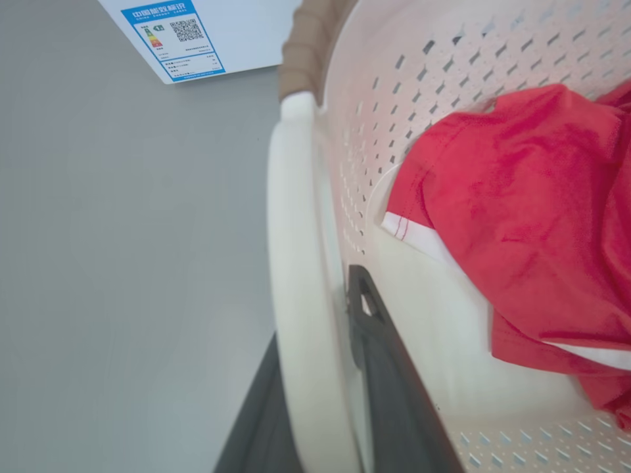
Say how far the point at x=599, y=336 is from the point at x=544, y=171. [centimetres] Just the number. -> 11.0
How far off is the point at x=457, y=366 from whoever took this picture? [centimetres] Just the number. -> 21.1
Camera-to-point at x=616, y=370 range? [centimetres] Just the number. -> 18.5
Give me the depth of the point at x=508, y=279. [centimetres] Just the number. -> 20.3
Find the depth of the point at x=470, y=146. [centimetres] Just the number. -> 21.1
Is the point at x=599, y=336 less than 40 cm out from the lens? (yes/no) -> Yes
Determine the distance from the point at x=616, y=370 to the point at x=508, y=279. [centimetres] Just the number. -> 8.6
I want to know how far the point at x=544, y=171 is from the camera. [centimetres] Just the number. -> 20.4
